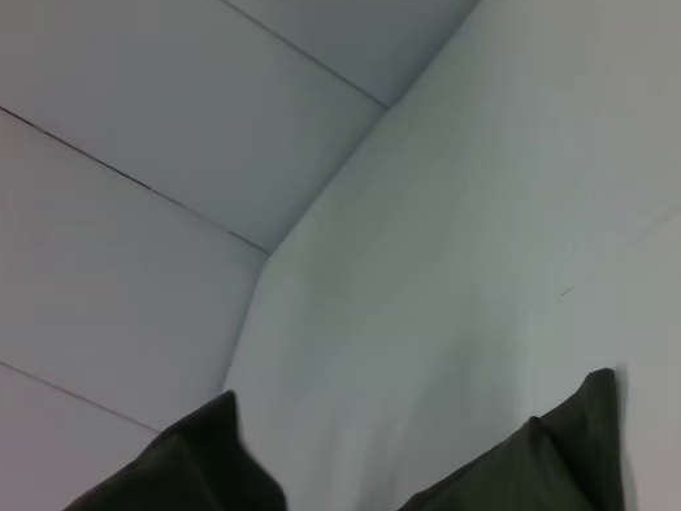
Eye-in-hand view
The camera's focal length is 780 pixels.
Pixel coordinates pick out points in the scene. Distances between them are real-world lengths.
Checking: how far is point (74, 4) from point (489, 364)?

Roughly 83.6 cm in a straight line.

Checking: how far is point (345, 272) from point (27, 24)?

Roughly 58.9 cm in a straight line.

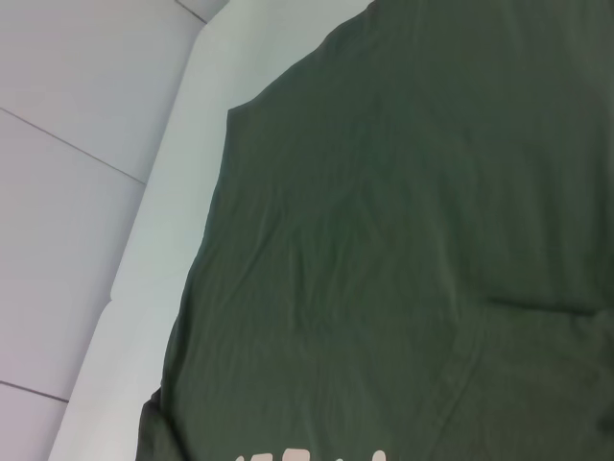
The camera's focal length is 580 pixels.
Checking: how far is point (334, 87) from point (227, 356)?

Roughly 30.3 cm in a straight line.

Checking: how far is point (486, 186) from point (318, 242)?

Roughly 17.4 cm in a straight line.

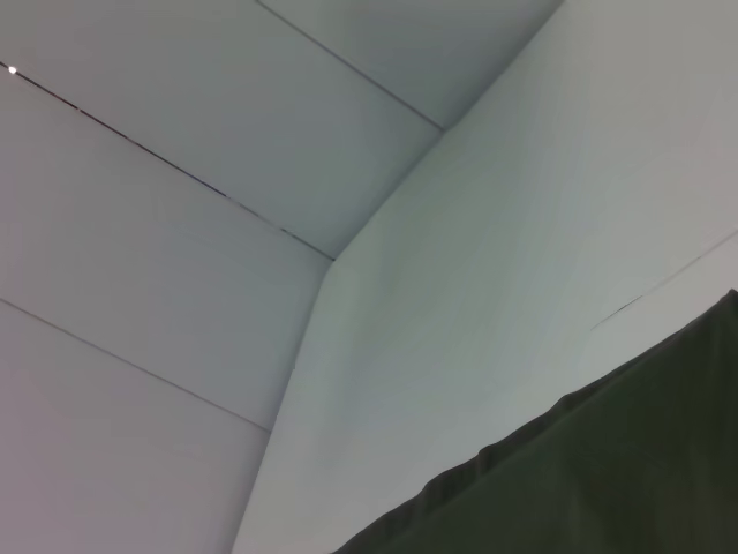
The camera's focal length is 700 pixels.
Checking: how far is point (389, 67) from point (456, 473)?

Roughly 68.2 cm in a straight line.

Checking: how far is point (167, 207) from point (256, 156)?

Roughly 17.6 cm in a straight line.

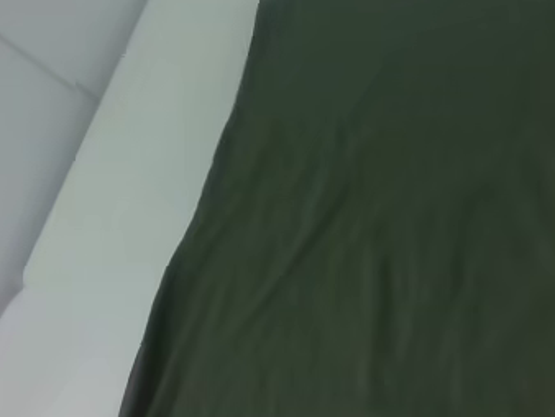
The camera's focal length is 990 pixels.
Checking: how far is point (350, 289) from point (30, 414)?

Roughly 32.7 cm in a straight line.

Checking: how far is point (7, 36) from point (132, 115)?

Roughly 16.3 cm in a straight line.

